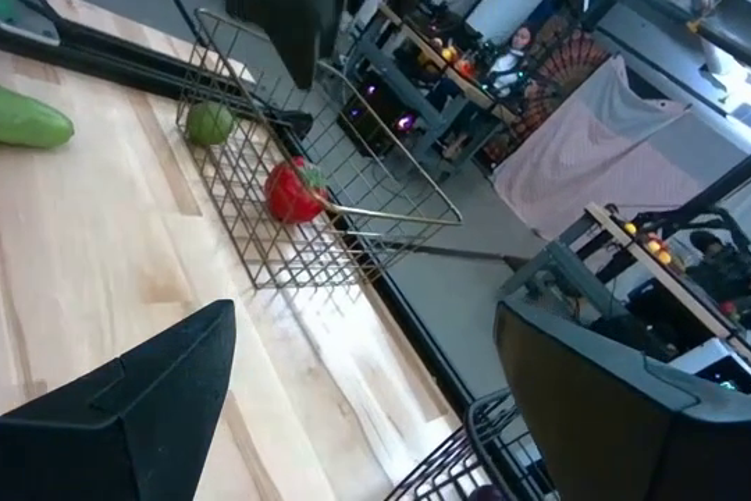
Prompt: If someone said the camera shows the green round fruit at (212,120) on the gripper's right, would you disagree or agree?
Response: Disagree.

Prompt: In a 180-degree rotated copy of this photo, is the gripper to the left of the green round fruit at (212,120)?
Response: Yes.

